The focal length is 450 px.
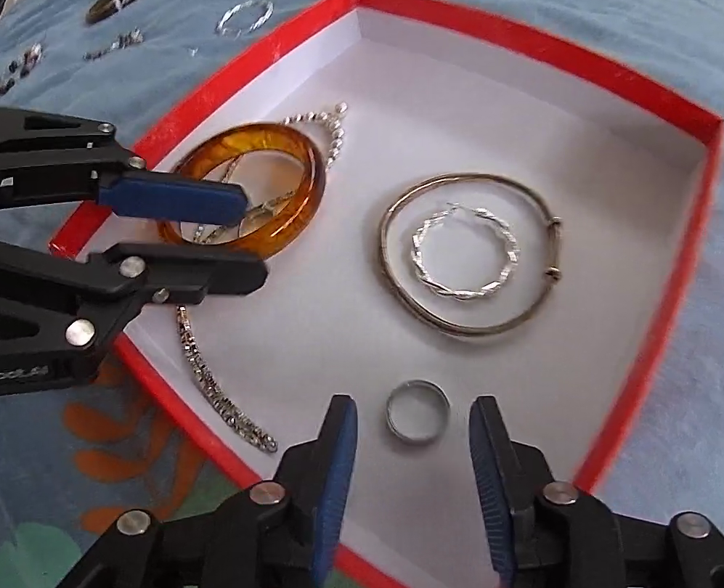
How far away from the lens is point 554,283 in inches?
5.76

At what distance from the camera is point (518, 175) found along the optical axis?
173 mm

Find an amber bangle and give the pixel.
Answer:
(300, 147)

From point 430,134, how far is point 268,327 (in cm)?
10.9

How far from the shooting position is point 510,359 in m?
0.140

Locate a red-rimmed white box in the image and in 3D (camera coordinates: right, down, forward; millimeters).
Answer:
[547,39], at (79, -114, 163)

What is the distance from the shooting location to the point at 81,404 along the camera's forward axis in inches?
6.06

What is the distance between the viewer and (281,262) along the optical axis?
0.559 ft

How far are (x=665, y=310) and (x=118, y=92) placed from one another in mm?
310

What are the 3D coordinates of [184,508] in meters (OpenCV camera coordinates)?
(-0.063, 0.073, 0.133)

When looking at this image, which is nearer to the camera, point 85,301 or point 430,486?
point 85,301

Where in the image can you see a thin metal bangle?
(460, 181)

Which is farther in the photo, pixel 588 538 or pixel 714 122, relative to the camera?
pixel 714 122

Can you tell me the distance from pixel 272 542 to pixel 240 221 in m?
0.134

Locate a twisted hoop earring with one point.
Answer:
[423,250]

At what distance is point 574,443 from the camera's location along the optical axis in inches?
4.80

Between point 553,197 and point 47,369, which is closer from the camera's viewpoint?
point 47,369

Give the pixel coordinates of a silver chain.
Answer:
(209, 382)

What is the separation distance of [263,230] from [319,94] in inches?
3.67

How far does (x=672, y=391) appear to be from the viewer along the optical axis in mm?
121

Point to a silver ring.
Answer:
(403, 430)

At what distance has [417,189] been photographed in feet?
0.573

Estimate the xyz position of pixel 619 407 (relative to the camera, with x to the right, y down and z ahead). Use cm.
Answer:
(6.8, 3.1, 10.2)
